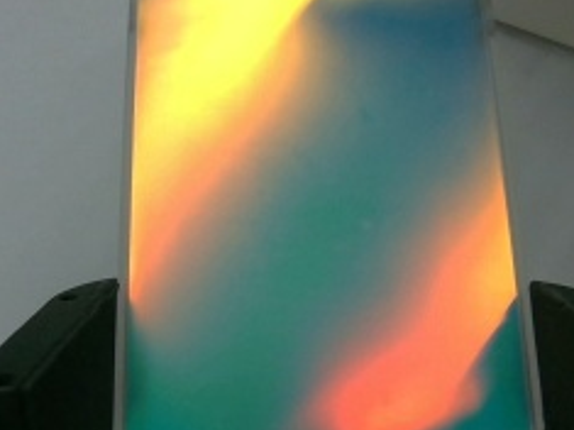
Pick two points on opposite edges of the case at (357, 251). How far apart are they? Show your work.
Physical span ≈ 6.7 cm
Edge pixels: (128, 251), (511, 251)
Span in the image = 511 - 128 = 383 px
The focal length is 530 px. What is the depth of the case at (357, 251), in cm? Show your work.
Depth = focal length × physical span / span in the image = 530 × 6.7 / 383 = 9.3 cm
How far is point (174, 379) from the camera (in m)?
0.088
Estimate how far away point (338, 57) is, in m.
0.099
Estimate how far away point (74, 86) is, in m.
0.265
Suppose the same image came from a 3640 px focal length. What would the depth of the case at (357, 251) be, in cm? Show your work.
Depth = focal length × physical span / span in the image = 3640 × 6.7 / 383 = 63.7 cm
